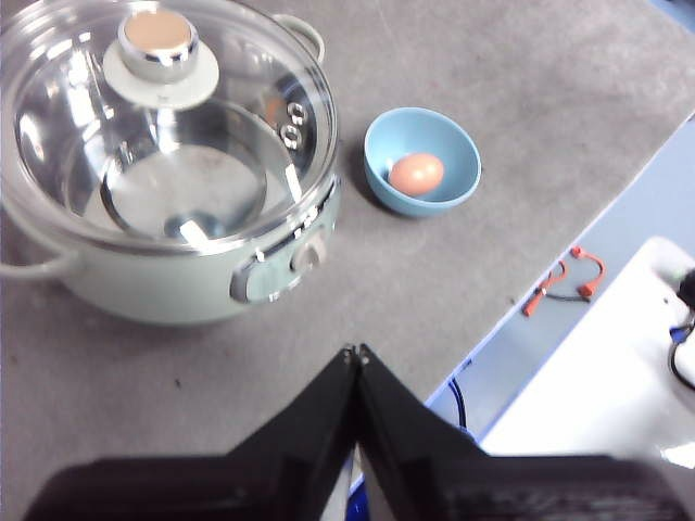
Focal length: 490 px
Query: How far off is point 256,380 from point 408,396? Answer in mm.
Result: Roughly 329 mm
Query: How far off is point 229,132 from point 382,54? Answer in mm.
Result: Roughly 260 mm
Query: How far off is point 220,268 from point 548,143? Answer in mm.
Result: Roughly 446 mm
